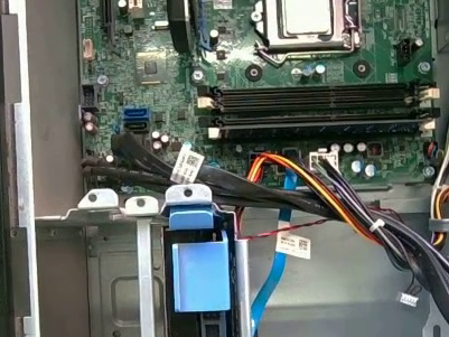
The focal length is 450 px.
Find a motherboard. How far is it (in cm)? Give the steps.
Position in the image: (231, 62)
Edges: (82, 74), (432, 74)
Size in the image = 432 - 82 = 350 px
Physical size: about 24.3 cm
Depth = focal length * physical size / size in the image = 450 * 24.3 / 350 = 31.2 cm
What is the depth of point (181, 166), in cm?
23.8
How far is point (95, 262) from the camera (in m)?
0.322
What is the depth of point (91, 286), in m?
0.322
